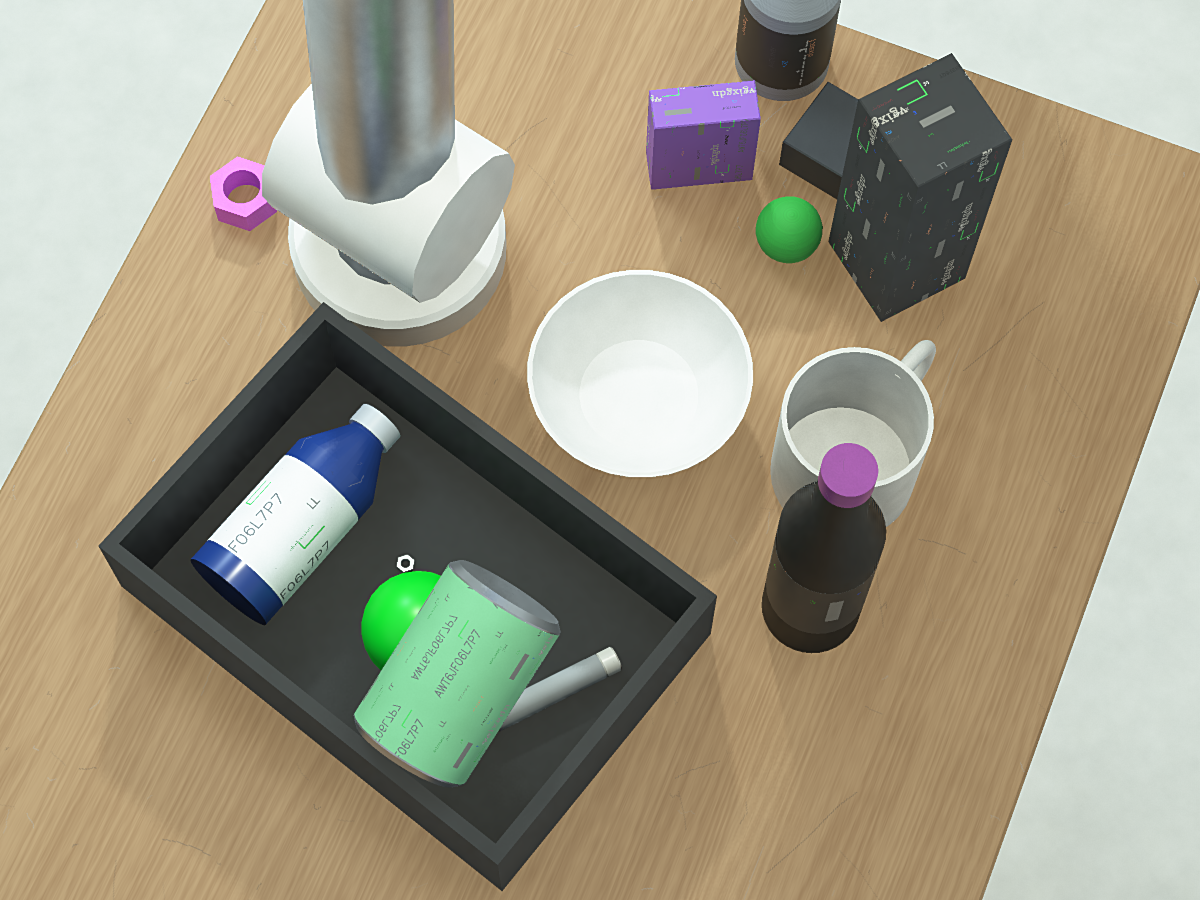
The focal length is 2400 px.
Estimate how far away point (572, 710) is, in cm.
143.7
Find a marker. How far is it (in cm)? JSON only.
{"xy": [564, 685], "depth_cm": 142.6}
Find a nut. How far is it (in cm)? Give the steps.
Location: (235, 179)
Edges: (231, 161), (251, 229)
Size in pixels = sqrt((251 - 231)^2 + (229 - 161)^2) = 71 px
Actual size ≈ 4.6 cm
Depth = focal length * actual size / size in pixels = 2400 * 4.6 / 71 = 155.5 cm
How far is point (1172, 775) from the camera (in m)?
2.34
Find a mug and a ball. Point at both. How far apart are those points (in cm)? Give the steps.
Mug: at (860, 414), depth ≈ 150.7 cm
Ball: at (789, 229), depth ≈ 151.3 cm
Difference in the image plane ≈ 12.5 cm
Depth difference = 151.3 - 150.7 = 0.6 cm
Total distance = sqrt(difference in the image plane^2 + depth difference^2) = sqrt(12.5^2 + 0.6^2) = 12.5 cm
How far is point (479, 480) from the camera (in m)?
1.49
